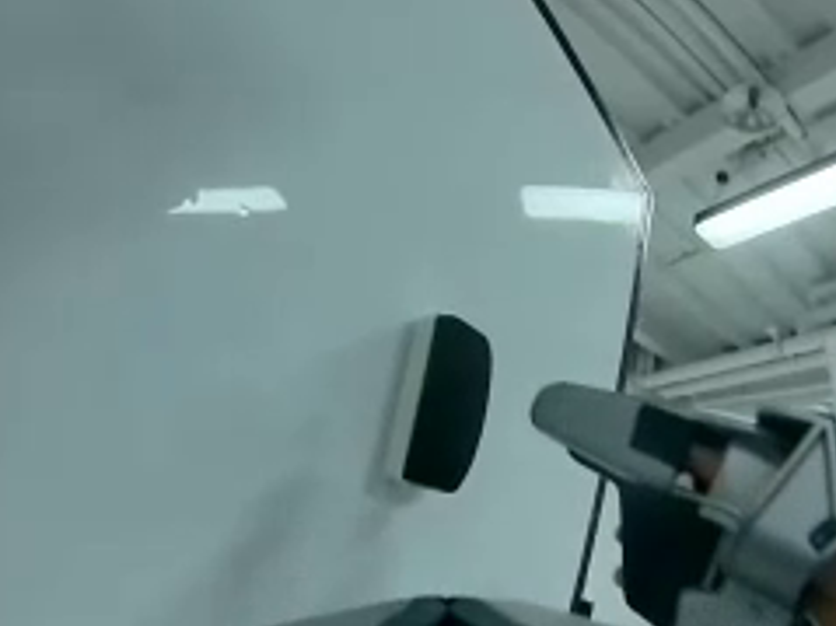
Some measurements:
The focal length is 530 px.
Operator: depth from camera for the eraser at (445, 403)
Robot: The eraser at (445, 403) sits about 33.5 centimetres away.
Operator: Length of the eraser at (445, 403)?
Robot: It's about 11.0 centimetres long.
